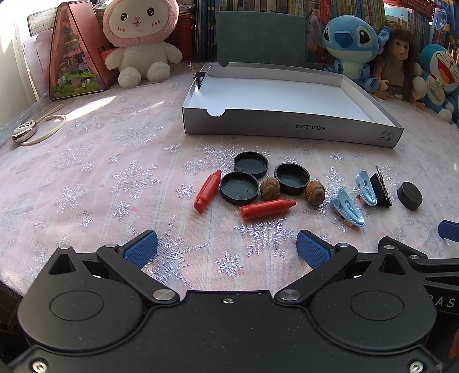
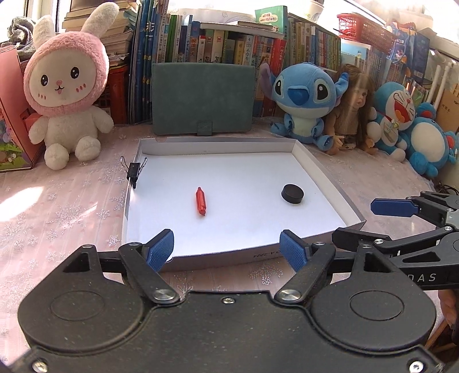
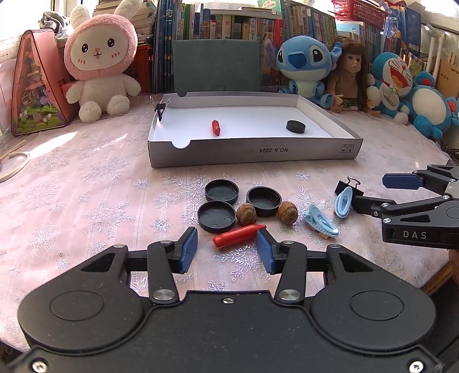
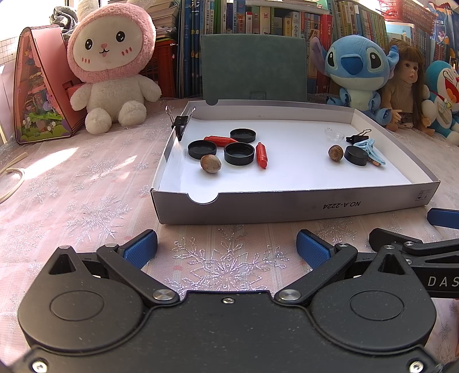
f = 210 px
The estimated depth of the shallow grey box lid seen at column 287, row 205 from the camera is 15.3cm.
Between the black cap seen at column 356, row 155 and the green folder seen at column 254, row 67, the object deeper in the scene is the green folder.
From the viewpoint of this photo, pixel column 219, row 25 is 38.4cm away.
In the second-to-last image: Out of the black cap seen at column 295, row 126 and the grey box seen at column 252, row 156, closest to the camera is the grey box.
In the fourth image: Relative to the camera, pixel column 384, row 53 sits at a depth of 29.4cm.
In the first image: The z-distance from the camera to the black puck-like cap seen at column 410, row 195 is 16.7cm.
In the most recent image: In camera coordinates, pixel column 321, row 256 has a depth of 10.3cm.
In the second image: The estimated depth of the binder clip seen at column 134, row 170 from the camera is 26.6cm.
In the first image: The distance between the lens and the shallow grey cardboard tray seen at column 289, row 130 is 23.8cm.
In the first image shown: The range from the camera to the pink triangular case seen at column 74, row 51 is 32.6cm.
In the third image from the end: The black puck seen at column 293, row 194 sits 30.7cm from the camera.
